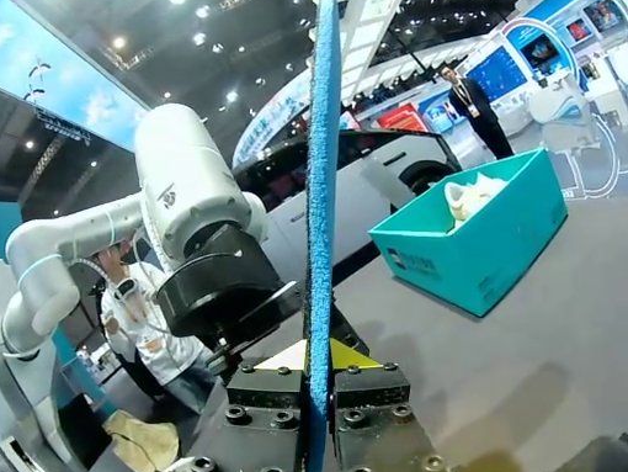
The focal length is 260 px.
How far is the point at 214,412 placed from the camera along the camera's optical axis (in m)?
0.495

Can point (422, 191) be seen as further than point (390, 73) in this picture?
No

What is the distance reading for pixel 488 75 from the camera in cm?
412.6

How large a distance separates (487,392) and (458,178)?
1.830 ft

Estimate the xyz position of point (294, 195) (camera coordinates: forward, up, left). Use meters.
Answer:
(2.625, 0.413, 0.194)

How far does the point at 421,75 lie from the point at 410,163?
5509 millimetres

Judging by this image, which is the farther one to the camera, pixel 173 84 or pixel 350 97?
pixel 350 97

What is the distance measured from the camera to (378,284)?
698 mm

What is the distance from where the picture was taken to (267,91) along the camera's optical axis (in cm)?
579.4

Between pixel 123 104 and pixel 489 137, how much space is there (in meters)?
6.444

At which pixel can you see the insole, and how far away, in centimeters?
(320, 149), 7.5 centimeters

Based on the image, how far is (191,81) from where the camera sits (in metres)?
4.550

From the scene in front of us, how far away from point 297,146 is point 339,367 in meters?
2.727

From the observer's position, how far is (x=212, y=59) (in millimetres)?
4372

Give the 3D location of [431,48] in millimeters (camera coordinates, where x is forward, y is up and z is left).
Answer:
(5596, 5500, -3362)

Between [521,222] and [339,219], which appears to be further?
[339,219]

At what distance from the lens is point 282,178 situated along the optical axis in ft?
9.336

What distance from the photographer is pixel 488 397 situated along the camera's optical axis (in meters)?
0.188
